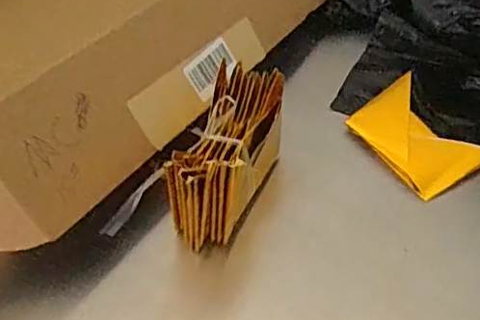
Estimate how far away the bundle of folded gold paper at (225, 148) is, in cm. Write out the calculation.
Edge pixels: (277, 68), (183, 239)
True size ≈ 13.4 cm
Size in pixels = sqrt((277 - 183)^2 + (239 - 68)^2) = 195 px
Focal length ≈ 600 px
Distance = focal length * true size / size in pixels = 600 * 13.4 / 195 = 41.2 cm
